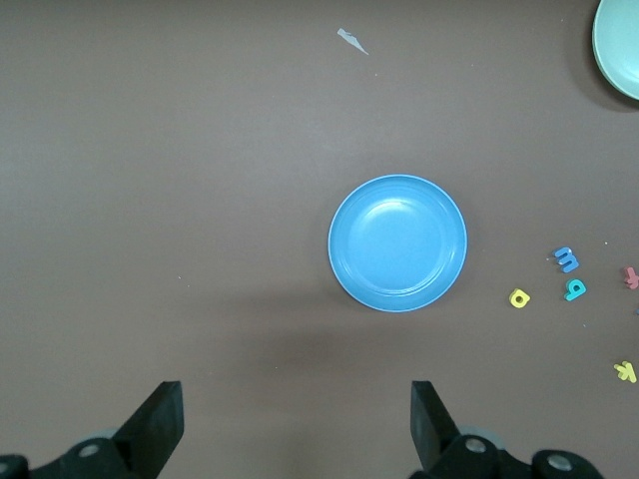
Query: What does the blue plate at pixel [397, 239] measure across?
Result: Something like 7.7 inches.
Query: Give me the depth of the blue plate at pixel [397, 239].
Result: Depth: 22.3 inches.
